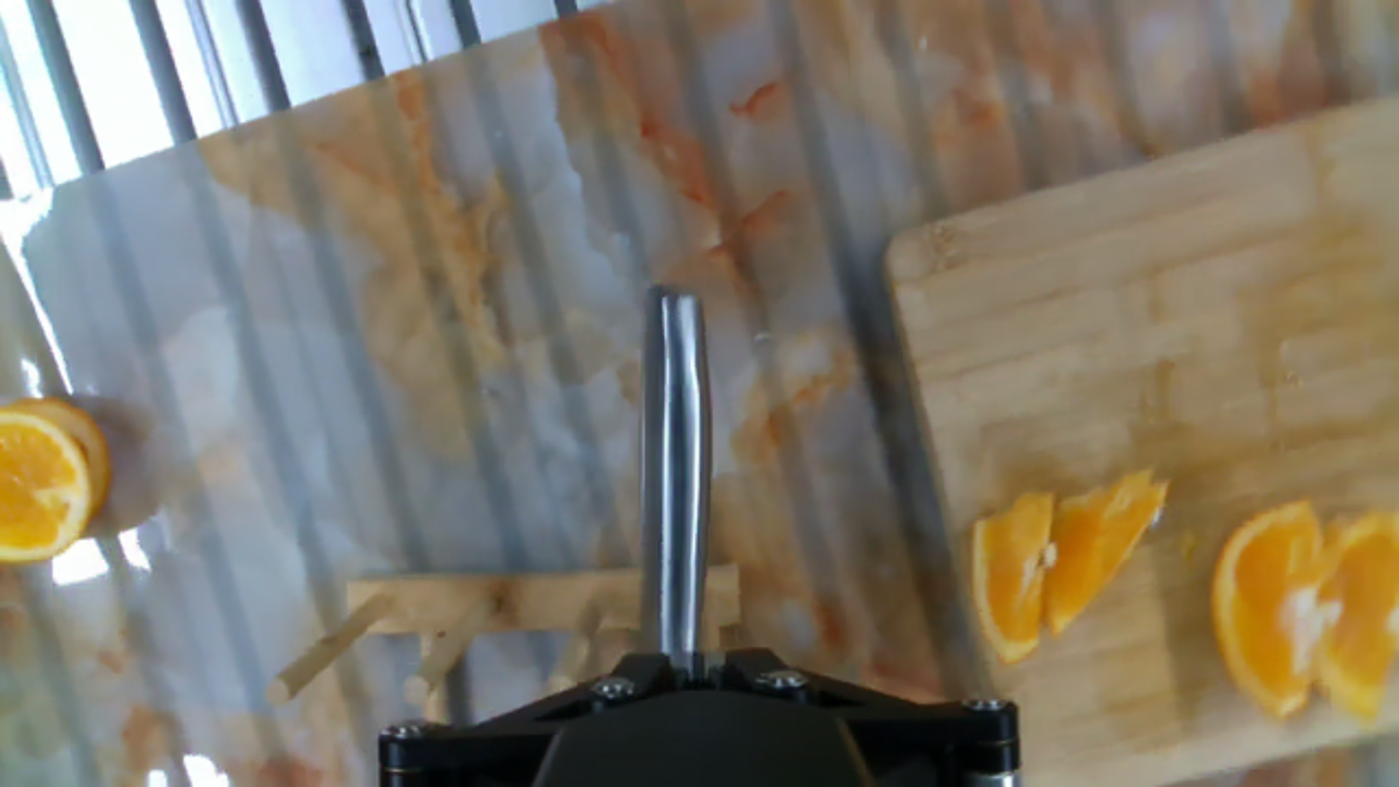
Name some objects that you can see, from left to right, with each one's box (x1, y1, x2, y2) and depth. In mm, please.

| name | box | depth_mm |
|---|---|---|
| orange slice | [0, 409, 92, 562] | 386 |
| orange slice | [9, 398, 111, 518] | 395 |
| wooden rack with pegs | [267, 564, 741, 721] | 408 |
| wooden cutting board | [887, 101, 1399, 787] | 380 |
| orange slice | [973, 494, 1054, 662] | 362 |
| orange slice | [1045, 470, 1167, 636] | 364 |
| orange slice | [1211, 501, 1338, 717] | 364 |

